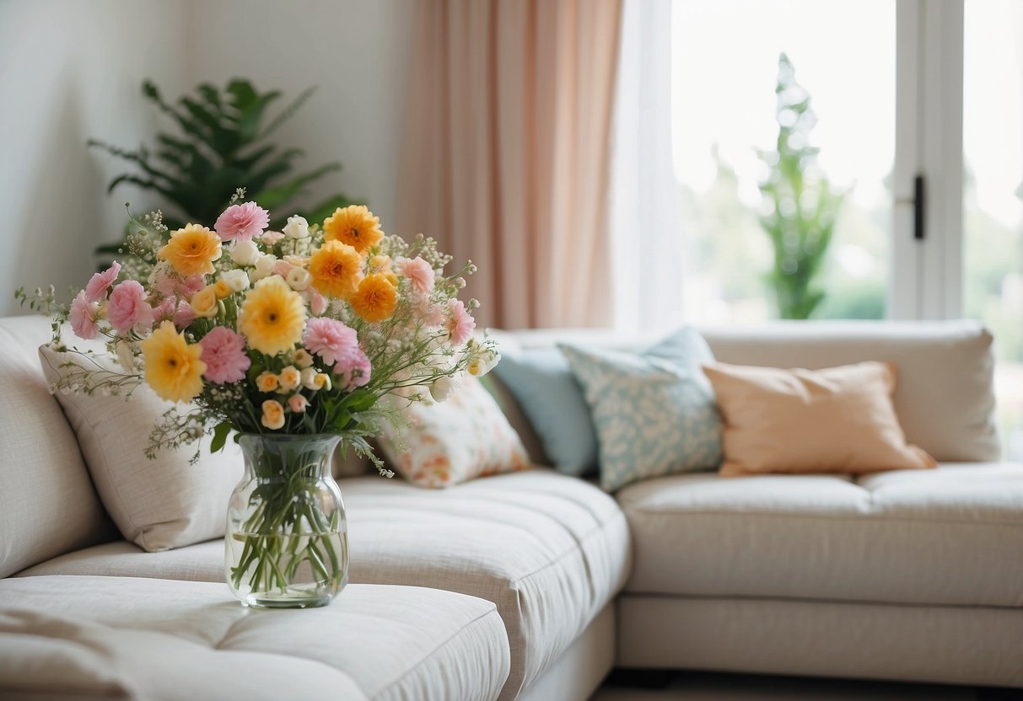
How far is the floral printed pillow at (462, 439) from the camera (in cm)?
265.6
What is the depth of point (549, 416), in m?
2.934
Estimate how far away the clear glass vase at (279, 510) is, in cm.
140.7
